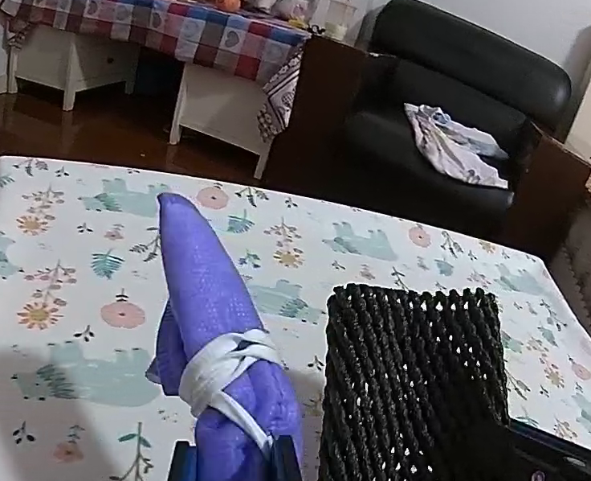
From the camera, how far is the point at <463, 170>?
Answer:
135.9 centimetres from the camera.
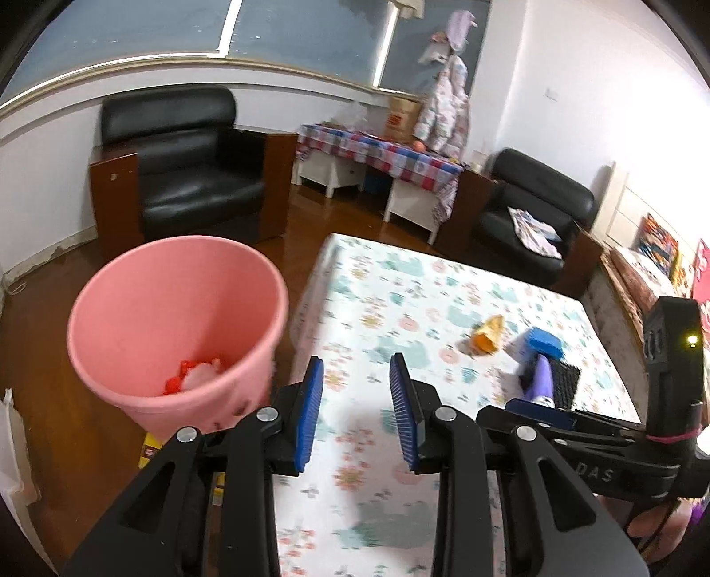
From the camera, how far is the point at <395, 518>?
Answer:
13.8 centimetres from the camera.
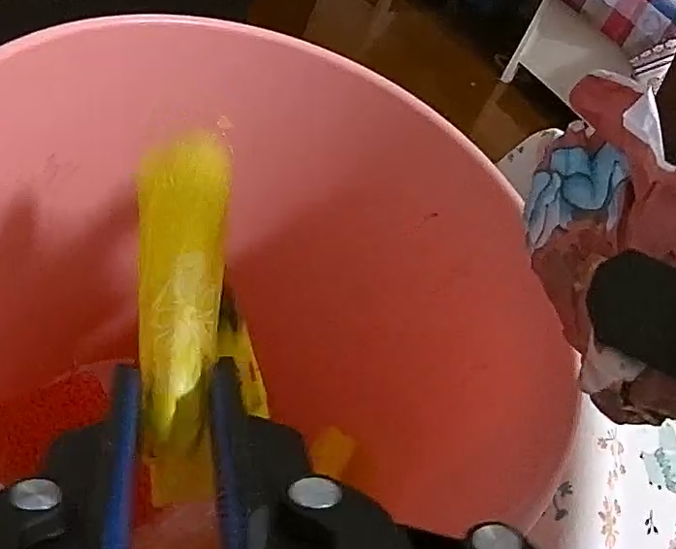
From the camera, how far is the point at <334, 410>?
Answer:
30.8 centimetres from the camera.
